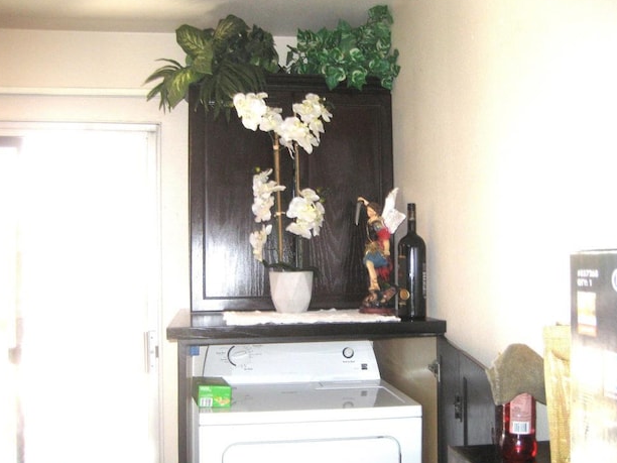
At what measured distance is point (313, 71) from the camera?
2759 millimetres

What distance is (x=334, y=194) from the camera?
268cm

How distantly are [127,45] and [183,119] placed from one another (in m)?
0.40

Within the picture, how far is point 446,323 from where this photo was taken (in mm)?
2105

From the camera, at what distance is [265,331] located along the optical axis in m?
2.10

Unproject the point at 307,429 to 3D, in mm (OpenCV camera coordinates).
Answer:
(-2, 590, 2030)

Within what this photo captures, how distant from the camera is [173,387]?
116 inches

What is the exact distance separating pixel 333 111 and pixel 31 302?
62.7 inches

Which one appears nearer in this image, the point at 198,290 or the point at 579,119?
the point at 579,119

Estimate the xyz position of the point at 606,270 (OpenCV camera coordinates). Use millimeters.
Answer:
(348, 46, 796)

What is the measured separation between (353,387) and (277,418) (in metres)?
0.49

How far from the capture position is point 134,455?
3.16 meters

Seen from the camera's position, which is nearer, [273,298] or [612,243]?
[612,243]

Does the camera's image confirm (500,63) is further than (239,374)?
No

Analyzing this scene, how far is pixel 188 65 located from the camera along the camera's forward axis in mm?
2729

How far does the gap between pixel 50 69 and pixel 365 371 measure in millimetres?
1844

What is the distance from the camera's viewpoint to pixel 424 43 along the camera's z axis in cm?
232

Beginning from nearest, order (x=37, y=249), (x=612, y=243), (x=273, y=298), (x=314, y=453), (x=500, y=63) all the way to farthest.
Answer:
1. (x=612, y=243)
2. (x=500, y=63)
3. (x=314, y=453)
4. (x=273, y=298)
5. (x=37, y=249)

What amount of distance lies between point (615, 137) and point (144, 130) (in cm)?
227

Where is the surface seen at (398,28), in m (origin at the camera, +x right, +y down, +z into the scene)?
(0.35, -0.78, 2.64)

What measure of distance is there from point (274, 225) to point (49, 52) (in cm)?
126

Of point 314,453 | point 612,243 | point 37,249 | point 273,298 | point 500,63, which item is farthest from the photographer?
point 37,249

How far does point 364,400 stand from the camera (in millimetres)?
2200
